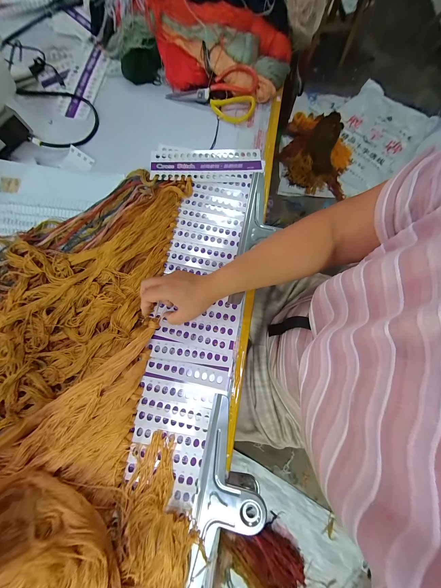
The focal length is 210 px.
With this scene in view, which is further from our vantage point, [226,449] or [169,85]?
[169,85]

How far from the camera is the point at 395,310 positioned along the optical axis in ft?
0.638

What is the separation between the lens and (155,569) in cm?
29.6

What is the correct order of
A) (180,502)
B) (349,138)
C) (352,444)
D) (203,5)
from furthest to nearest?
(349,138) → (203,5) → (180,502) → (352,444)

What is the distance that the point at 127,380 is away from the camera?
0.340m

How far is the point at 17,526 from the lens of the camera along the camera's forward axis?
0.847ft

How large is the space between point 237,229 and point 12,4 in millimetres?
886

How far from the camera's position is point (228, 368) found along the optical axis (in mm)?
366

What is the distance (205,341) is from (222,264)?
0.151 meters

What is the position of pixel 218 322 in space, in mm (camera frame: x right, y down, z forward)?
(-3, 53, 384)

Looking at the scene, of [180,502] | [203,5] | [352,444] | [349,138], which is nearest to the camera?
[352,444]

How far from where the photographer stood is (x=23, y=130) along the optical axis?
1.461 ft

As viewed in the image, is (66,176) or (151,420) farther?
(66,176)

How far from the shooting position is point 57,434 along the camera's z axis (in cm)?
31.2

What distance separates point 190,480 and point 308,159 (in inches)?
53.05

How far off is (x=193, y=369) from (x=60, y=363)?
21.6cm

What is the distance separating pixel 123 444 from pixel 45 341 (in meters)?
0.217

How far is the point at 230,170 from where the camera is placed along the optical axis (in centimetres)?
45.6

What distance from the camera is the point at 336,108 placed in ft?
4.105

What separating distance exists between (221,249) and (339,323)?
0.248 metres

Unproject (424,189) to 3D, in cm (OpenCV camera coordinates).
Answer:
(19.3, -9.8, 19.7)

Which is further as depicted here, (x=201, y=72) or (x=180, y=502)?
(x=201, y=72)

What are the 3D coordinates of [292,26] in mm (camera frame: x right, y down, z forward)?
(169, -624, 487)
